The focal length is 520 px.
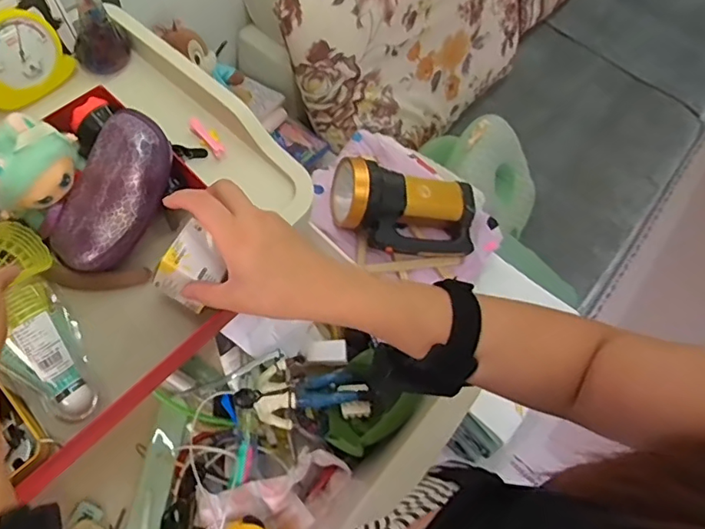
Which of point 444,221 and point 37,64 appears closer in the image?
point 37,64

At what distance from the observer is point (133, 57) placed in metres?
0.585

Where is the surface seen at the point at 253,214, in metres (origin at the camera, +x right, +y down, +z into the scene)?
(-0.076, -0.039, 0.387)

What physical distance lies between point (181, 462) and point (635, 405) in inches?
17.72

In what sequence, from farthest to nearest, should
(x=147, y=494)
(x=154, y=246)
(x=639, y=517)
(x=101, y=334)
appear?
(x=147, y=494), (x=154, y=246), (x=101, y=334), (x=639, y=517)

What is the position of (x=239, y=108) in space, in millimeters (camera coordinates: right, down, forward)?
(-127, -174, 557)

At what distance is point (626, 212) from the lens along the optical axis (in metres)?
1.341

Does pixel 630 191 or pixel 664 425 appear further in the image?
pixel 630 191

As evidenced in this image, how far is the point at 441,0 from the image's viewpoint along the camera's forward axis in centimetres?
99.5

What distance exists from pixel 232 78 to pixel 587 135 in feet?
2.945

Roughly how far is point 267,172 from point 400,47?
0.562 m

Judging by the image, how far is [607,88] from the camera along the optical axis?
1409mm

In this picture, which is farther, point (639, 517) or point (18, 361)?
point (18, 361)

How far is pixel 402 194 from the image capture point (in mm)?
739

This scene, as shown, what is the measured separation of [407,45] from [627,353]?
781mm

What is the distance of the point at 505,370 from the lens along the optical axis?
1.401ft

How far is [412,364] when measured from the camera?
0.428 m

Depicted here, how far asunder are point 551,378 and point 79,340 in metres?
0.384

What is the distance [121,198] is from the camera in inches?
16.30

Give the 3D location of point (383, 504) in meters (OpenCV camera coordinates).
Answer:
(0.026, 0.244, 0.590)

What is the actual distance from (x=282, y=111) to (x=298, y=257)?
0.670 metres

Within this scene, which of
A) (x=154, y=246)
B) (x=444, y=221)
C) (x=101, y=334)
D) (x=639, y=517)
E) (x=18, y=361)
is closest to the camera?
(x=639, y=517)

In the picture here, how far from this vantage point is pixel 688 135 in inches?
56.12
